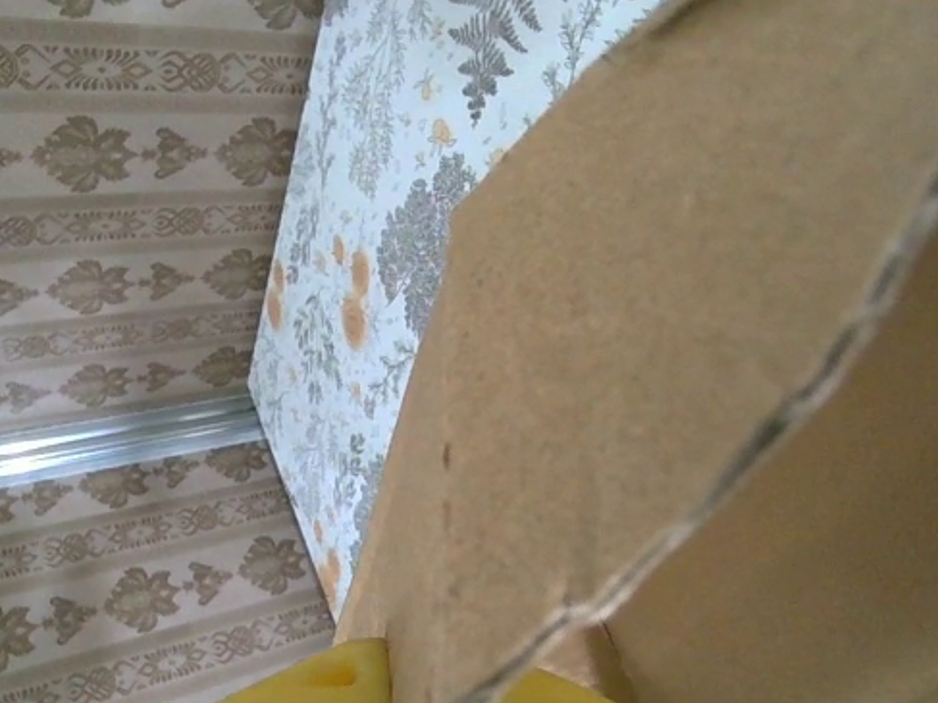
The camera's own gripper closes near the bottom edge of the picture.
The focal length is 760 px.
**So is the cardboard at (680,260) left of the fingers, or right of them?**
Right

